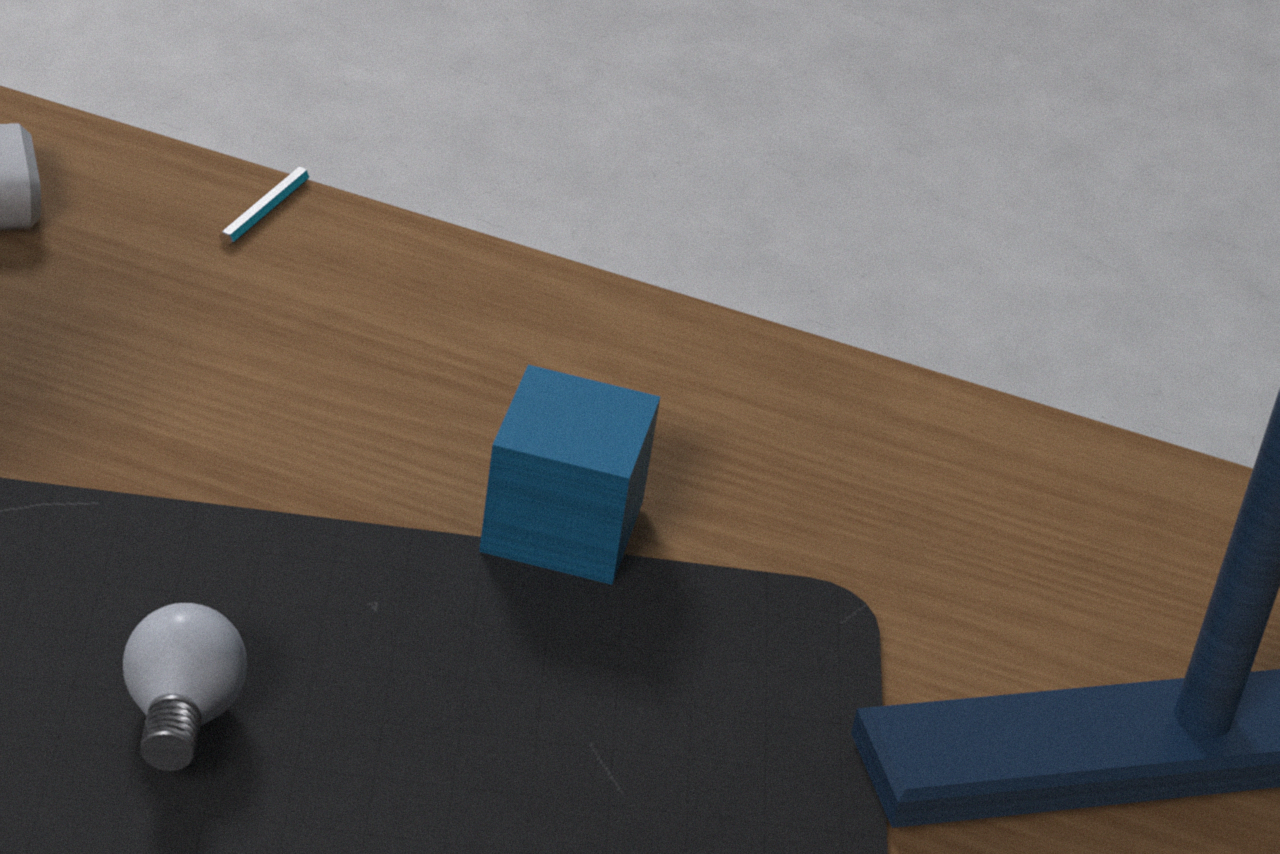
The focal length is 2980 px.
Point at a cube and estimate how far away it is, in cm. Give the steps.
Location: (568, 474)
Endpoints: (543, 567), (590, 380)
Size in the image = √((590 - 543)² + (567 - 380)²) = 193 px
Actual size ≈ 4.7 cm
Depth = focal length · actual size / size in the image = 2980 · 4.7 / 193 = 72.6 cm
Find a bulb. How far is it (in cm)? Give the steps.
Location: (182, 677)
Endpoints: (126, 647), (220, 713)
Size in the image = √((220 - 126)² + (713 - 647)²) = 115 px
Actual size ≈ 2.5 cm
Depth = focal length · actual size / size in the image = 2980 · 2.5 / 115 = 64.8 cm
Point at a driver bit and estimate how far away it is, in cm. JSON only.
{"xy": [264, 206], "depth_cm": 81.9}
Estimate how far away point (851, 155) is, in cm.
207.2
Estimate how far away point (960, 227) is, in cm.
201.9
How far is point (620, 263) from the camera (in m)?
1.935
